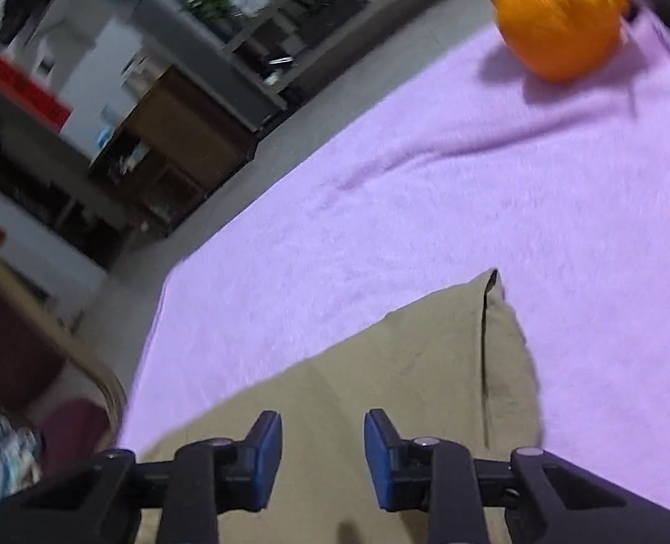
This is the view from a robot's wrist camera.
Work out how far point [115, 437] is from the camera's viewpoint. -> Roughly 53.2 centimetres
Work out how far point [291, 138] is from the camera's viewpoint. -> Roughly 206.9 centimetres
Work out how far point [184, 178] is from the camera's viewpoint. -> Roughly 238.9 centimetres
